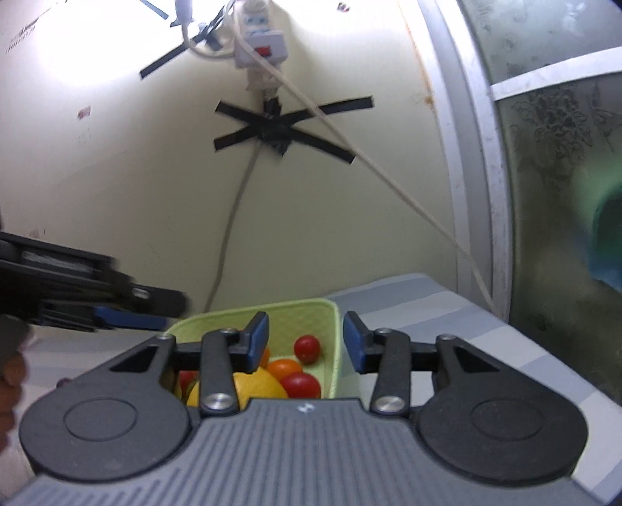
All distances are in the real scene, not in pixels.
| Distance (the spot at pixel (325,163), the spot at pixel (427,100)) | 20.6 cm |
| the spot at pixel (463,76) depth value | 33.6 cm |
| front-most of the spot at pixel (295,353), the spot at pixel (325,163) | the spot at pixel (295,353) |
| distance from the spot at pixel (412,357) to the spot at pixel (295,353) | 18.5 cm |
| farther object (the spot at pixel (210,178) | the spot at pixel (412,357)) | the spot at pixel (210,178) |
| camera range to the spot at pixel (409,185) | 41.8 cm |
